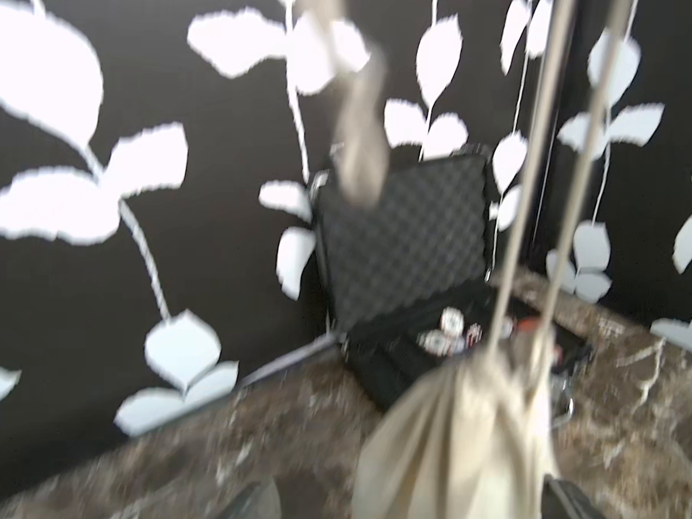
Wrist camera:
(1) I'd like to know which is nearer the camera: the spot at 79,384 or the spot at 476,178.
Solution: spot at 79,384
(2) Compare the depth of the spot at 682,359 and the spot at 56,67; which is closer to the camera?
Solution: spot at 56,67
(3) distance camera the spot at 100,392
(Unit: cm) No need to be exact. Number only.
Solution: 48
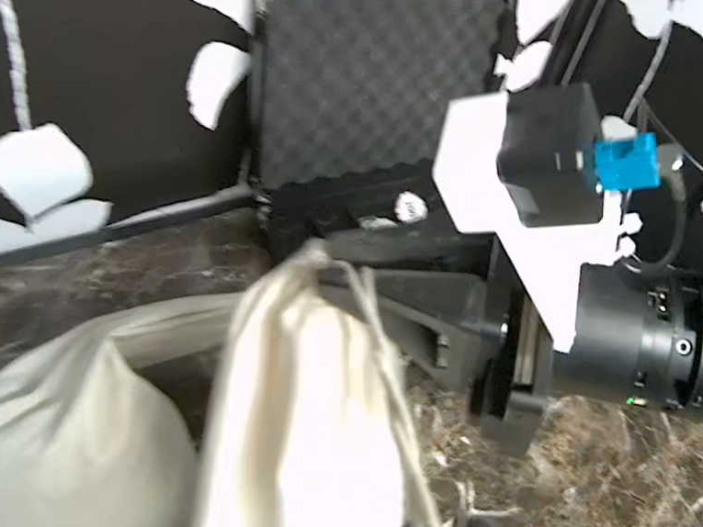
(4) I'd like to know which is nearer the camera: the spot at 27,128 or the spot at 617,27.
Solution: spot at 27,128
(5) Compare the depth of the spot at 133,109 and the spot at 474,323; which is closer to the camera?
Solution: spot at 474,323
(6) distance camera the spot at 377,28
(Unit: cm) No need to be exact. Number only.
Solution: 61
